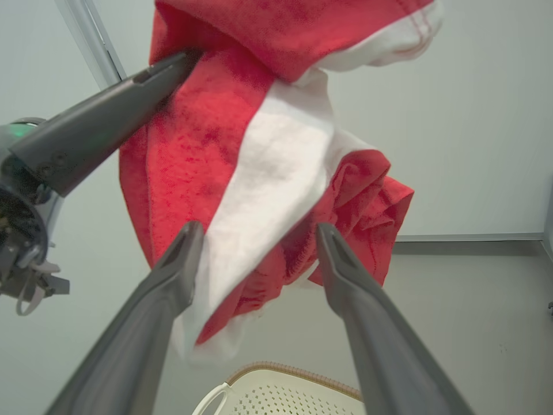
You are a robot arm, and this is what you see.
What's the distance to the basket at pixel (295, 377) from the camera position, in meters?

It's 0.438 meters away.

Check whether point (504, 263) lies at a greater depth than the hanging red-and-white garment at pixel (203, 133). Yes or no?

Yes

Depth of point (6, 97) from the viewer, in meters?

Depth: 0.482 meters.

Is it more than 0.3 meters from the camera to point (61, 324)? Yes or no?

Yes

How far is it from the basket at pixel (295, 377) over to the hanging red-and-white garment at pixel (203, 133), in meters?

About 0.443 meters.

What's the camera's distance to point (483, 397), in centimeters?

It's about 47.2 centimeters away.

